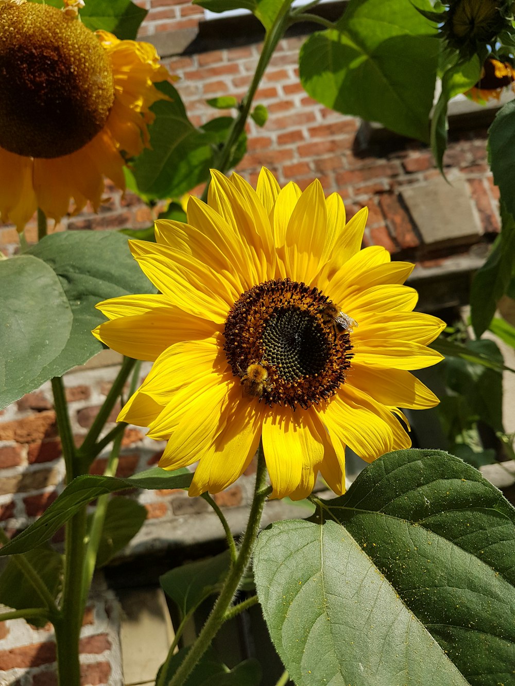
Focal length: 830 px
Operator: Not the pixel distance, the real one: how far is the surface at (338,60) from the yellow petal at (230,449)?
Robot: Roughly 290 millimeters in a straight line.
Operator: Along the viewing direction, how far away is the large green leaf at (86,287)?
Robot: That's 383 millimeters.
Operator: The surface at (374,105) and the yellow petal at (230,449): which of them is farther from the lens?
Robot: That's the surface at (374,105).
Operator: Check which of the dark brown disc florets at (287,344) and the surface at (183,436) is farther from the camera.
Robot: The dark brown disc florets at (287,344) is more distant.
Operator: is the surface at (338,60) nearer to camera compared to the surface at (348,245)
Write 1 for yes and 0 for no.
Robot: 0
